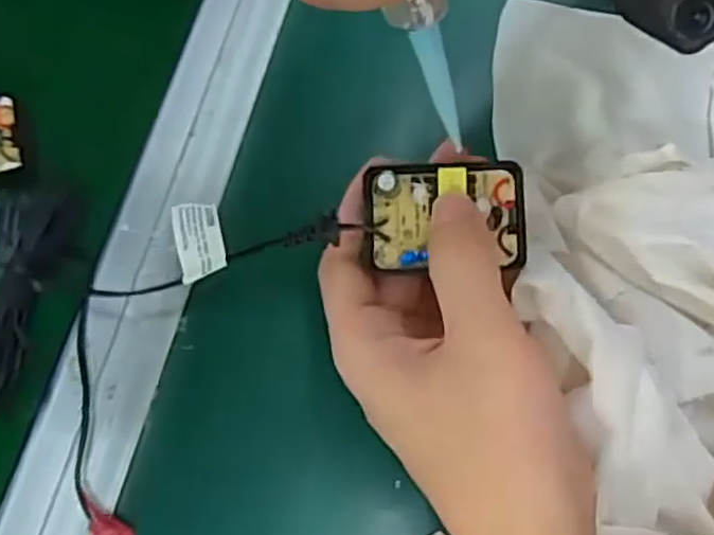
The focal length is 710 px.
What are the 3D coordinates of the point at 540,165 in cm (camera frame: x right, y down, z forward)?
(8.5, -4.7, 32.3)

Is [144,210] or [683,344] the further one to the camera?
[144,210]

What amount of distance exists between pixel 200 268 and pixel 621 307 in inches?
6.64

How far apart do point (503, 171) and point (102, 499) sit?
0.203 metres

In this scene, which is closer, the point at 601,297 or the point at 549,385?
the point at 549,385

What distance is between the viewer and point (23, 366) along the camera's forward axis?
0.949ft

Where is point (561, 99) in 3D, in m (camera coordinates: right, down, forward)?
(0.099, -0.081, 0.334)

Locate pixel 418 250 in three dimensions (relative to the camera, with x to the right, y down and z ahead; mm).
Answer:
(23, -6, 257)

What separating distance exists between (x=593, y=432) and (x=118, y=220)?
8.44 inches

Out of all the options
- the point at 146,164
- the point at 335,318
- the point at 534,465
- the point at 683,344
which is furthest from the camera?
the point at 146,164

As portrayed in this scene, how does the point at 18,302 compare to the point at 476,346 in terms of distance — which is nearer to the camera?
the point at 476,346

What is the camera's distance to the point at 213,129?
32.5 cm

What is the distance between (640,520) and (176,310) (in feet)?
0.652

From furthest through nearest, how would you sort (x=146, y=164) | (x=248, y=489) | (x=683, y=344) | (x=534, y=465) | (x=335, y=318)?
1. (x=248, y=489)
2. (x=146, y=164)
3. (x=683, y=344)
4. (x=335, y=318)
5. (x=534, y=465)

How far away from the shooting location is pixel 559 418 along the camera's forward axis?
0.671 ft

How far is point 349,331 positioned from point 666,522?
0.134m

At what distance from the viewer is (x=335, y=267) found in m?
0.262

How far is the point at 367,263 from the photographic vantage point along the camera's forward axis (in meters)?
0.261

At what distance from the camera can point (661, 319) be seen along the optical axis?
28.5 cm

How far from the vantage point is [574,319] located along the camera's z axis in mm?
242

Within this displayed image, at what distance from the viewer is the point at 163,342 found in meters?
0.302

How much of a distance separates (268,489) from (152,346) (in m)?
0.490

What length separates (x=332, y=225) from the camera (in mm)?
257
